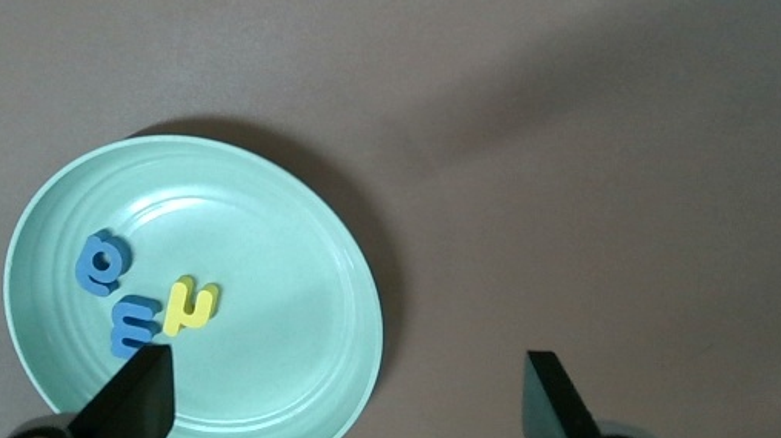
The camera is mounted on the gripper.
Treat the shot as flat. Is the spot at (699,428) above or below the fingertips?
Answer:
Below
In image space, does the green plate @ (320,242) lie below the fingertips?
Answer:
No
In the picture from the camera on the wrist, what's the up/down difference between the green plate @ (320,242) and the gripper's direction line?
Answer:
Up: 0.5 centimetres
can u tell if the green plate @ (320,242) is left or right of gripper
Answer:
Left
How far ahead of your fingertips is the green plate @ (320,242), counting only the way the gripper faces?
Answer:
14.3 centimetres
